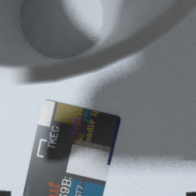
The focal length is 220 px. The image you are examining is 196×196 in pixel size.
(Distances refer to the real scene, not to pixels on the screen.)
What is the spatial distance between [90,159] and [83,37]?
0.08m

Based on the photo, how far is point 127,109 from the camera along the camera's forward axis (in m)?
0.15

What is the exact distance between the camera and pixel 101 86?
0.15 meters

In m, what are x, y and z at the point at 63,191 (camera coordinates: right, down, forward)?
(-0.024, 0.064, 0.151)

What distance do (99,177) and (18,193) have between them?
58mm

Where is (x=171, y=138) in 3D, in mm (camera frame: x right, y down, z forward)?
(49, 27, 156)

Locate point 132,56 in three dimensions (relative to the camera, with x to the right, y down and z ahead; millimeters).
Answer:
(22, -28, 150)

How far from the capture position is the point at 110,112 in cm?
15.1

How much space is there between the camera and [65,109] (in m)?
0.15

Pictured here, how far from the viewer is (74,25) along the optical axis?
0.14m

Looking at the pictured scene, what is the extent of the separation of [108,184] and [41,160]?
0.160ft

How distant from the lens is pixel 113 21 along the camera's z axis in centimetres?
11.0

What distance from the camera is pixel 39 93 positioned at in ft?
0.48

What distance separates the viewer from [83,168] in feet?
0.50

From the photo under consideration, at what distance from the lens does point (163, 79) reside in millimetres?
153

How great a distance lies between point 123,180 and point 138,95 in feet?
0.19
